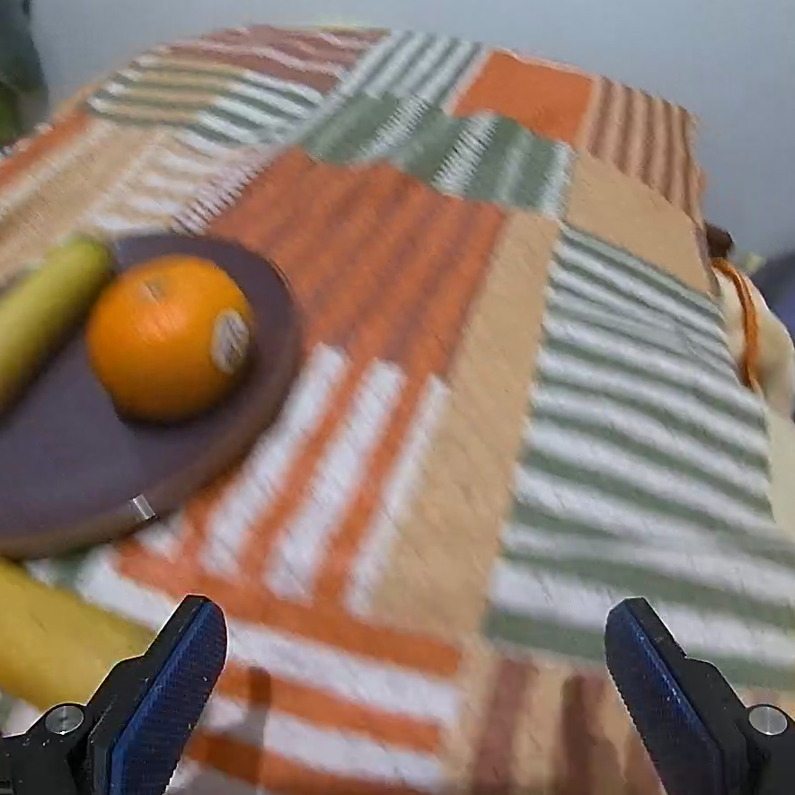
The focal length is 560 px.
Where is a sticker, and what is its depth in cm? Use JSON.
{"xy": [231, 332], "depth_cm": 18.4}
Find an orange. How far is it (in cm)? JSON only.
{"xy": [171, 329], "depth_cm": 17.3}
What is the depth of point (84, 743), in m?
0.065
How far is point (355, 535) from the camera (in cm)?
17.5
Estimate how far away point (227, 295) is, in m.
0.185
